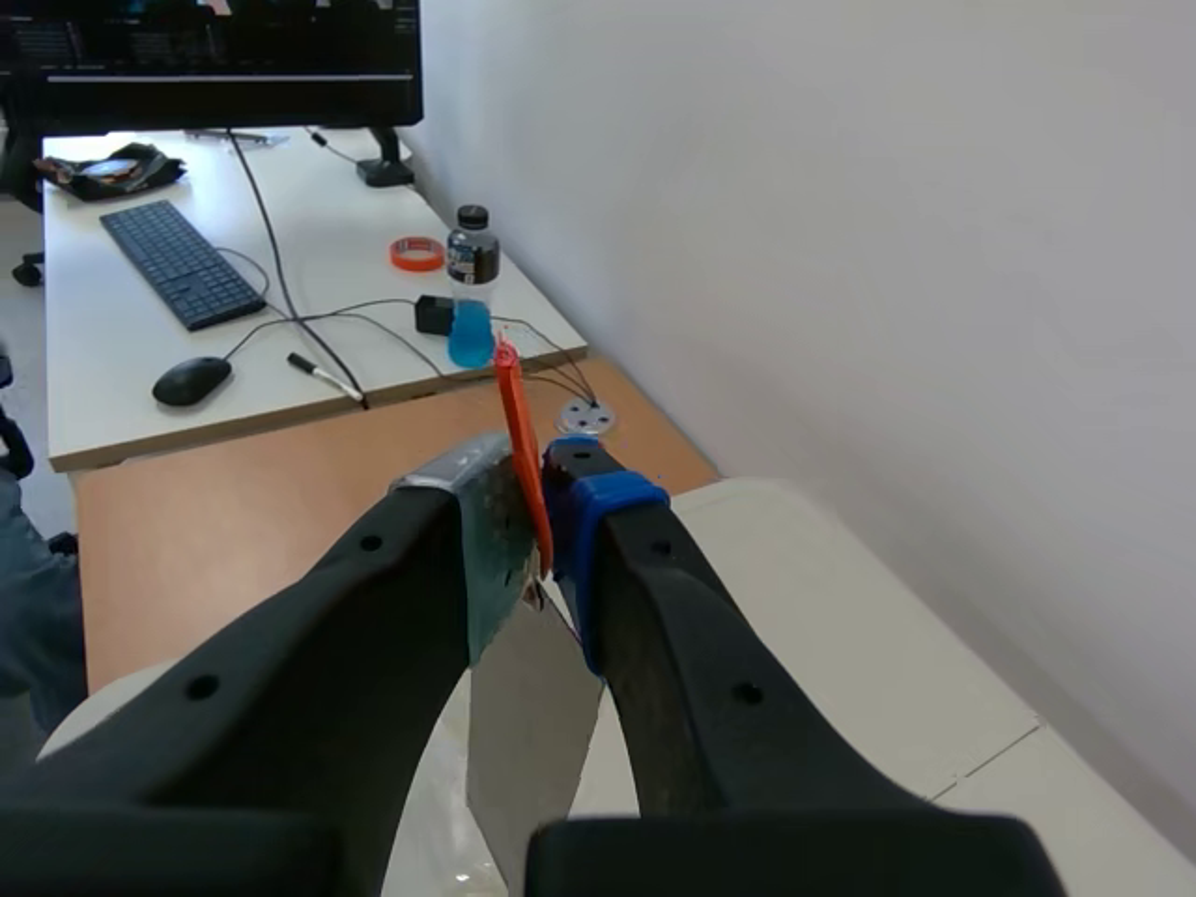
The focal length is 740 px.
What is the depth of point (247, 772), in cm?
6.1
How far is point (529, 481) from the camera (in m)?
0.12
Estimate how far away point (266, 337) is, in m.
1.03
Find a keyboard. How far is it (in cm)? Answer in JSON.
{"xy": [184, 270], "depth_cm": 111.0}
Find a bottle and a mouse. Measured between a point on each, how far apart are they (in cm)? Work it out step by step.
Bottle: pixel (475, 256), depth ≈ 92.9 cm
Mouse: pixel (189, 382), depth ≈ 90.7 cm
Offset across the image ≈ 39.0 cm
Depth offset = 92.9 − 90.7 = 2.2 cm
Straight-line distance = √(offset across the image² + depth offset²) = √(39.0² + 2.2²) = 39.1 cm
